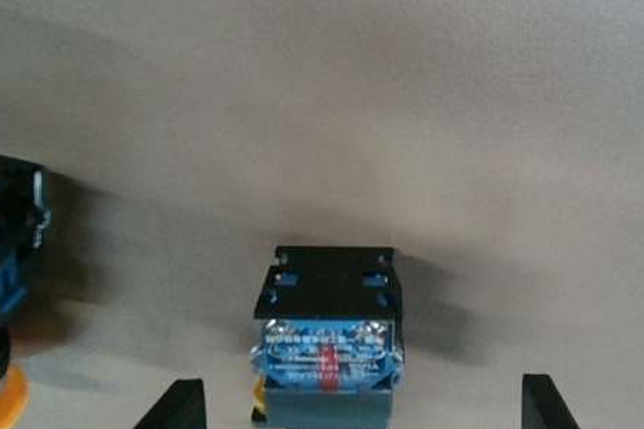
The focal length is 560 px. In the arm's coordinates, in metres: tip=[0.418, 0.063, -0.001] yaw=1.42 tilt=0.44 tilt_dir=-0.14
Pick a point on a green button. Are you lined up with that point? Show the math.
Green button: pixel (327, 381)
Going straight down, the gripper lands at: (366, 390)
Error right in the picture ~ -0.008 m
Error up in the picture ~ 0.025 m
Picture right, in the arm's axes = (cos(yaw), sin(yaw)) = (cos(1.42), sin(1.42)) = (0.150, 0.989)
Picture up, in the arm's axes = (-sin(yaw), cos(yaw)) = (-0.989, 0.150)
Move = error right * picture right + error up * picture up = -0.008 * (0.150, 0.989) + 0.025 * (-0.989, 0.150) = (-0.026, -0.004) m
New position = tip + move = (0.418, 0.063) + (-0.026, -0.004) = (0.392, 0.059) m
Length of the move = sqrt((-0.026)**2 + (-0.004)**2) = 0.026 m
Lined up (within 0.02 m)? 0.026 >= 0.02, so no
